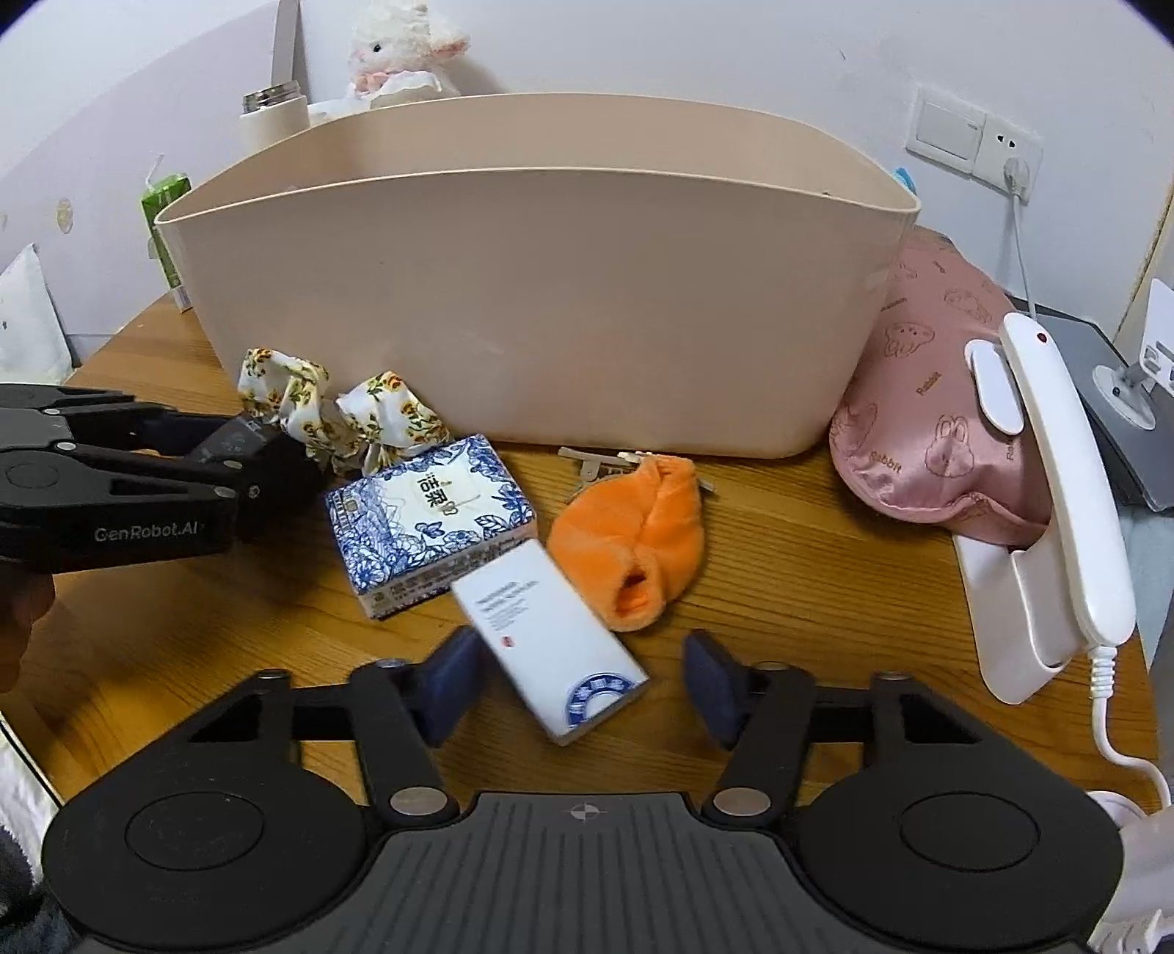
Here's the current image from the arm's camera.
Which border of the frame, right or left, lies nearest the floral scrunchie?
left
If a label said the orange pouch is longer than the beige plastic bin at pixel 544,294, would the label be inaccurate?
yes
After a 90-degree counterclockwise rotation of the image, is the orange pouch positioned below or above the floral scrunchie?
above
